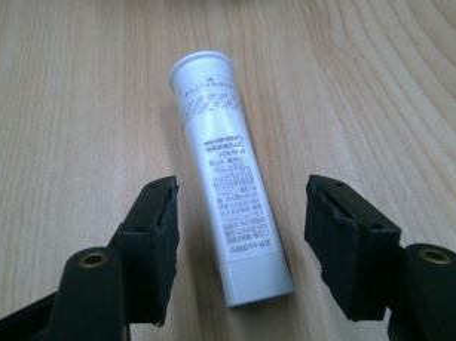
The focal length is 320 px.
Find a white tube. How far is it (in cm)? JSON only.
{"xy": [228, 171], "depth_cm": 10.3}
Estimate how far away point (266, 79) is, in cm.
14.6
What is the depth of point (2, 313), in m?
0.107
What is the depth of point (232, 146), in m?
0.106
